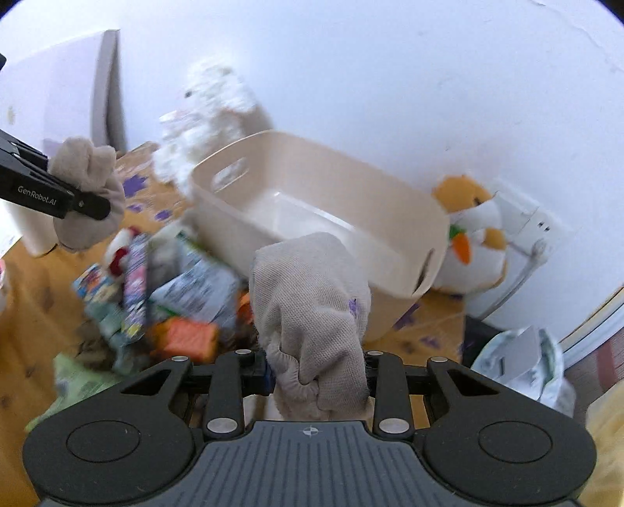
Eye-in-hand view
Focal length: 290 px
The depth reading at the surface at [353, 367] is 9 cm.
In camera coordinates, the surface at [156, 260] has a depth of 28 cm.
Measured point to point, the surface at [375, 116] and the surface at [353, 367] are 39 cm apart.
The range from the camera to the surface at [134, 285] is 24 cm.
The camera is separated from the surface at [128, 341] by 20 cm.
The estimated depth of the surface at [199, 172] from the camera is 30 cm.
